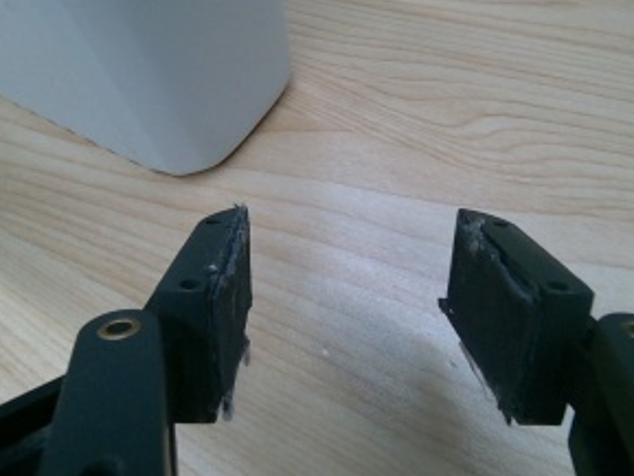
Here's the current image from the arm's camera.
(1) So how far away from us is the spot at (288,178) in this picture? In inches, please.
Solution: 6.3
(2) camera to the spot at (536,80) distance pls
In inches, please.
Solution: 6.7
(3) Depth-wise, which is further back, the spot at (542,161) or the spot at (62,126)?
Solution: spot at (62,126)
(4) i need the depth for the spot at (415,312)
In inches, please.
Solution: 5.2
(5) Estimate the camera's range to the spot at (53,358). In inches, please.
Solution: 5.4
(6) Based on this photo, what's the distance between the spot at (288,178) and the spot at (536,80)? In inches, please.
Solution: 3.8
(7) Estimate depth: the spot at (139,156). In inches, please.
Solution: 6.2
